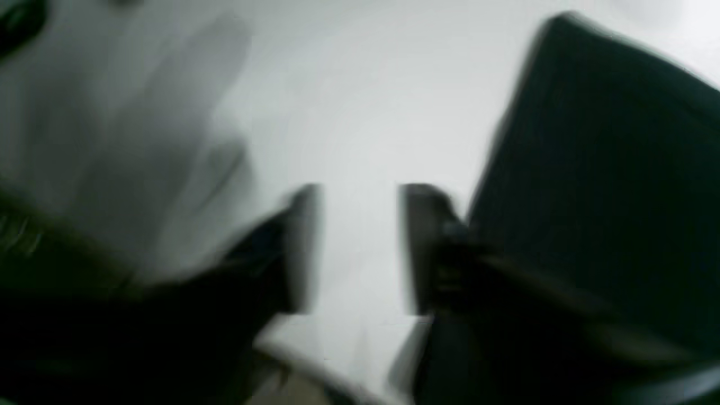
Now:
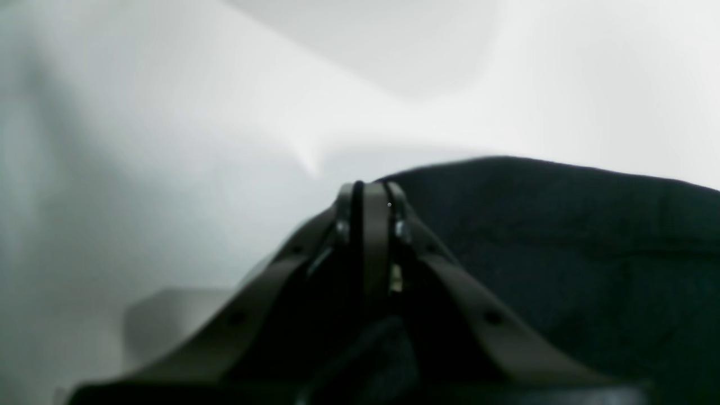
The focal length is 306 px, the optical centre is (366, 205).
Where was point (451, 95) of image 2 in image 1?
[655, 26]
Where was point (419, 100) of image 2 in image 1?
[633, 25]
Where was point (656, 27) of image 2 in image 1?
out of view
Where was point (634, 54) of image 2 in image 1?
out of view
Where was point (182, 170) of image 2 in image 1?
[485, 34]
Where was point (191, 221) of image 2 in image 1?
[486, 58]
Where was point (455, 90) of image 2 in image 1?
[658, 24]
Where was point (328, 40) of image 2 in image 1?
out of view
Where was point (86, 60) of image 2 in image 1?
out of view
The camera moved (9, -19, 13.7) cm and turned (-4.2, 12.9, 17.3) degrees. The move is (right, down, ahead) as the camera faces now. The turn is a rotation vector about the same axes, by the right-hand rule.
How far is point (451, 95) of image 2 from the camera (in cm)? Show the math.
Match in image 1: (655, 26)
Lens distortion: too large to triangulate
Estimated depth ≈ 17.5 cm
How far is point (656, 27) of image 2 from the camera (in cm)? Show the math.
Match in image 1: out of view, so can't triangulate
Estimated depth ≈ 18.8 cm
